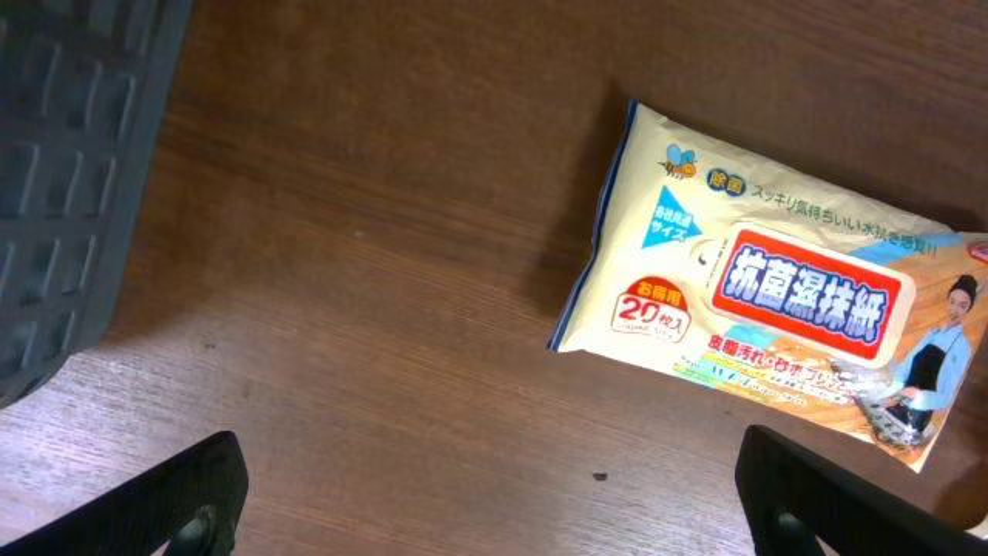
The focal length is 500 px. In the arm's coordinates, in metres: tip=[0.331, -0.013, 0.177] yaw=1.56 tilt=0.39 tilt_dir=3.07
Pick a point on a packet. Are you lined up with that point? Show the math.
Packet: pixel (769, 288)
Going straight down, the gripper lands at: (484, 315)
Error right in the image ≈ 0.146 m
Error up in the image ≈ 0.020 m
Image right, in the arm's axes = (cos(yaw), sin(yaw)) = (cos(1.56), sin(1.56)) = (0.011, 1.000)
Image up, in the arm's axes = (-sin(yaw), cos(yaw)) = (-1.000, 0.011)
Move = error right × image right + error up × image up = 0.146 × (0.011, 1.000) + 0.020 × (-1.000, 0.011) = (-0.018, 0.146) m
Goal = tip + move = (0.331, -0.013) + (-0.018, 0.146) = (0.313, 0.133) m
Length of the move = √((-0.018)² + 0.146²) = 0.147 m
Lined up (within 0.02 m)? 0.147 ≥ 0.02, so no
